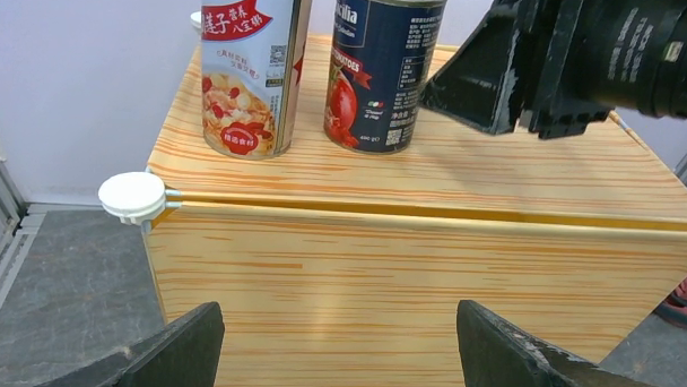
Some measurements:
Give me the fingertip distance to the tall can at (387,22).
208 mm
